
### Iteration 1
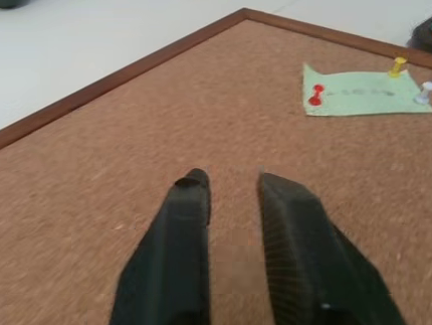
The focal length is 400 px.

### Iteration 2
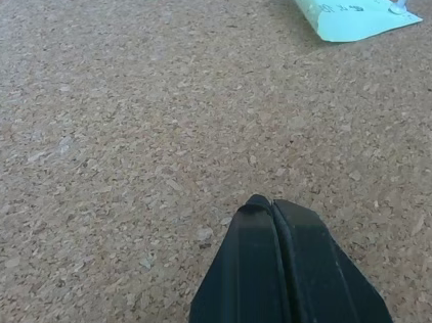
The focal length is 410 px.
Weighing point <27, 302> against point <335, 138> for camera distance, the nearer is point <27, 302>.
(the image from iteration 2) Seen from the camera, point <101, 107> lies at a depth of 5.7 inches.
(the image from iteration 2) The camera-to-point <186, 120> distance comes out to 5.5 inches.
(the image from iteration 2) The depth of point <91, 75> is 6.3 inches.
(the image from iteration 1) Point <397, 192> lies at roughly 7.6 inches from the camera.
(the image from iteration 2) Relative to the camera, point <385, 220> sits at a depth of 4.2 inches.
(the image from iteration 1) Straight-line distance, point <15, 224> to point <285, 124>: 6.2 inches.
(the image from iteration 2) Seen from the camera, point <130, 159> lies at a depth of 5.0 inches.
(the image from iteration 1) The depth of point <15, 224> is 7.5 inches.
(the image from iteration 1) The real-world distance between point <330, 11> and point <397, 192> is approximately 10.3 inches.
